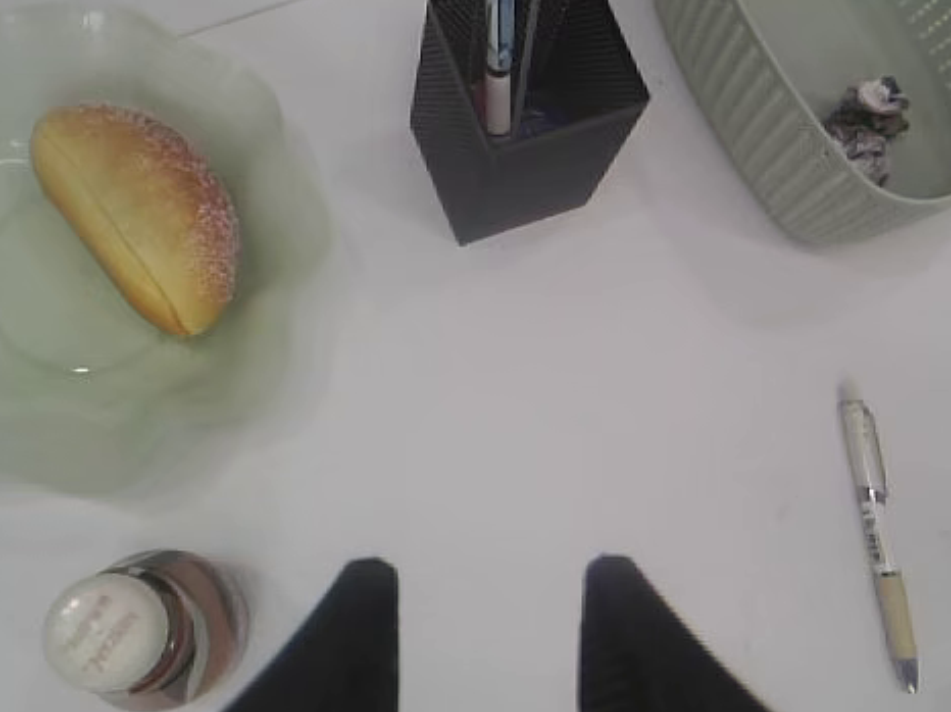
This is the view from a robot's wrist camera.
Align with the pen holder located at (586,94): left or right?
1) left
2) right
2) right
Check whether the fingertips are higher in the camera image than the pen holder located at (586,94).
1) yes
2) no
2) no
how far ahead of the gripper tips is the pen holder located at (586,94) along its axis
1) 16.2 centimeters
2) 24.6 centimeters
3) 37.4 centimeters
3) 37.4 centimeters
